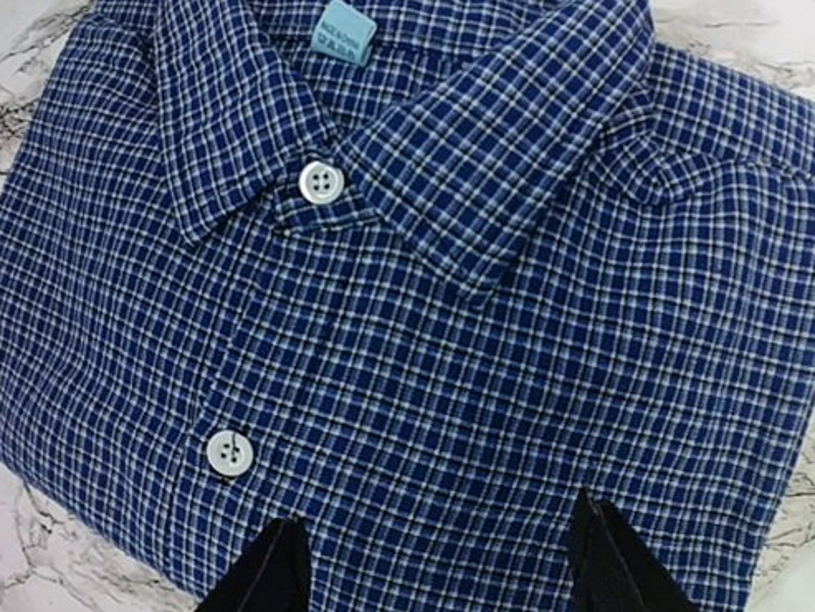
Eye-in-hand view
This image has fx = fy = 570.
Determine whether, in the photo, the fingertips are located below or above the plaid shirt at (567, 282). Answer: below
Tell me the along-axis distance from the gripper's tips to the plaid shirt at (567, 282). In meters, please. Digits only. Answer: 0.065
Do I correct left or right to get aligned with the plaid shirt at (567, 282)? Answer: right
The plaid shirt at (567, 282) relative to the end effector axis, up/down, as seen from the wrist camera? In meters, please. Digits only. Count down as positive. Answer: -0.019
